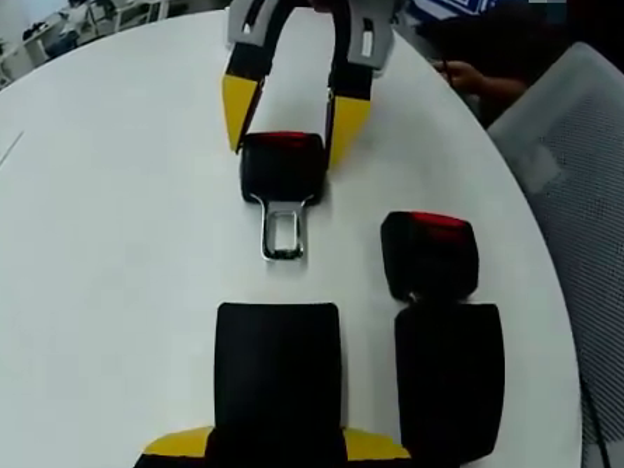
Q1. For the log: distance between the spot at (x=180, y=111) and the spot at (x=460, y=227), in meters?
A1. 0.241 m

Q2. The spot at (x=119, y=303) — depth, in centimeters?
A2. 13.7 cm

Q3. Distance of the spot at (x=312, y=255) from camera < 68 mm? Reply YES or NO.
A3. NO

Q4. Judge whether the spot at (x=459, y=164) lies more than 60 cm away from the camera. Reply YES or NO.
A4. NO

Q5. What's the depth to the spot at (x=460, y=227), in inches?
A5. 6.1 in

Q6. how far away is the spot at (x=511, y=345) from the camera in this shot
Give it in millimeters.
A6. 152 mm

